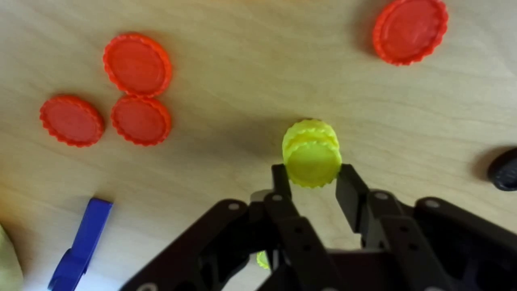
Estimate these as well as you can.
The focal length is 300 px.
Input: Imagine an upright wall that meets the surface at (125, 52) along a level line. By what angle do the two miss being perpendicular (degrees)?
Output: 1°.
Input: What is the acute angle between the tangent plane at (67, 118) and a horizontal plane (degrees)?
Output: 1°.
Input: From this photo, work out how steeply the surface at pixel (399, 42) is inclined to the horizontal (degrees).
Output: 1°.
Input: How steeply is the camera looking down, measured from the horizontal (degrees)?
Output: 53°.
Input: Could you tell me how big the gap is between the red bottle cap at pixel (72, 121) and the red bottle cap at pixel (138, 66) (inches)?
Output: 0.9 inches.
